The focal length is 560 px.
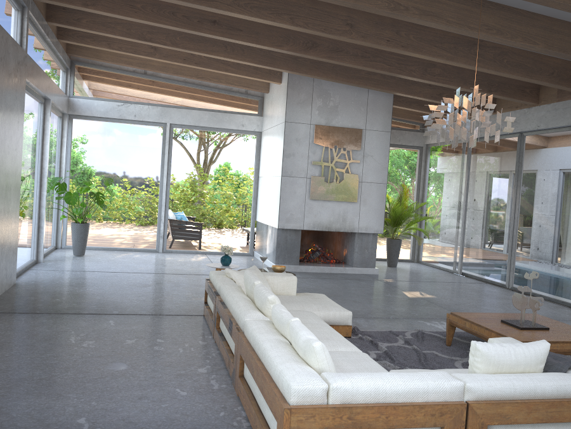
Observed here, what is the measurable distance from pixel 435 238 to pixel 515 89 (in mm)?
4175

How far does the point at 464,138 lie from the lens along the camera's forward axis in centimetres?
479

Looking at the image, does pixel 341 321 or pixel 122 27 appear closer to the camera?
pixel 341 321

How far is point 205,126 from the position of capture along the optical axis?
11794 mm

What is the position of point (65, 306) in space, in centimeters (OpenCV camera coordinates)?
(-247, 102, 630)

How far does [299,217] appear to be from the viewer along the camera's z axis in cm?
1021

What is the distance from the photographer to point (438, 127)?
4.72 meters

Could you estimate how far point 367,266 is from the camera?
10.7 meters

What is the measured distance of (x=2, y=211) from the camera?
6.48 meters

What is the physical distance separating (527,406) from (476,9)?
471 centimetres

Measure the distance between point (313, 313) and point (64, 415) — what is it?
258 centimetres

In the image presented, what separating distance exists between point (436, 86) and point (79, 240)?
23.0 feet

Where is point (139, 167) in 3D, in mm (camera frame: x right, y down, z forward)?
(-3010, -967, 11560)

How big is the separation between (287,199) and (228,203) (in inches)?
90.2

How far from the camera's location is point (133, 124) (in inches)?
452

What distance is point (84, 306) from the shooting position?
20.9ft

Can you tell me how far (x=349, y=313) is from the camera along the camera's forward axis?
5.70 meters

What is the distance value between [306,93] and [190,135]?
2934 mm

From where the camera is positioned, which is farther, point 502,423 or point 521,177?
point 521,177

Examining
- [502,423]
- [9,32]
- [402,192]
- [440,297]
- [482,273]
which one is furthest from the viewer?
[402,192]

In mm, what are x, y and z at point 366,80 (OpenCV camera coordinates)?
(1397, -2313, 9717)

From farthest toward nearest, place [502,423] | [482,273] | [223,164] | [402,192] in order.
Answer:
[402,192] > [223,164] > [482,273] > [502,423]

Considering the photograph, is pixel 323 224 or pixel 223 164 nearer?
pixel 323 224
